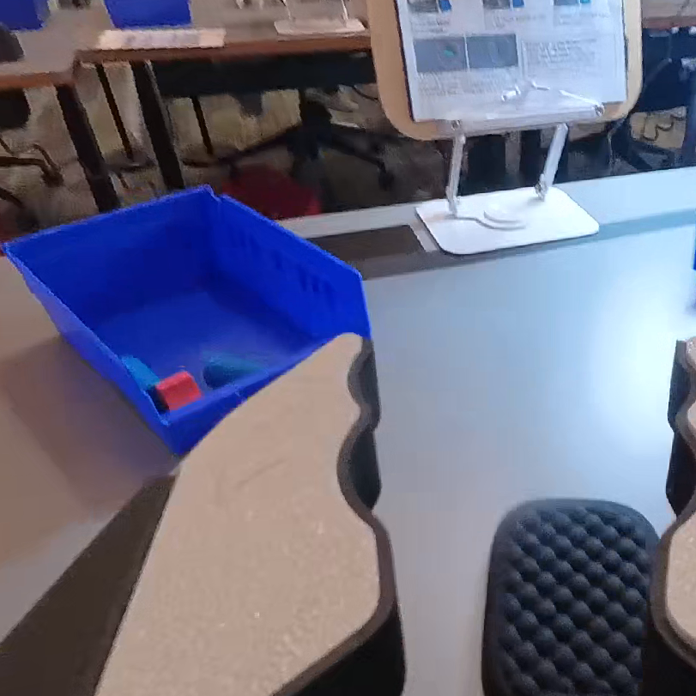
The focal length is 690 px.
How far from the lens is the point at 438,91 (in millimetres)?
813

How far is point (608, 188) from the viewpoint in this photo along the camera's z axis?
102.4cm

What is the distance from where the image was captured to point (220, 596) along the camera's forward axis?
79mm

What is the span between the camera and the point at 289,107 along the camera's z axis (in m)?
3.858

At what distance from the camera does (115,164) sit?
3.388m

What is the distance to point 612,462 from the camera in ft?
1.822

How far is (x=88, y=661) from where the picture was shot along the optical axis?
0.245 ft

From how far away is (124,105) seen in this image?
394.7 centimetres

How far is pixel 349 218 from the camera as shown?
1.007m

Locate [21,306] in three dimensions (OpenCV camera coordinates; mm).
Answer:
(-334, -40, 886)

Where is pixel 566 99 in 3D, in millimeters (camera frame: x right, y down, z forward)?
(279, -309, 836)
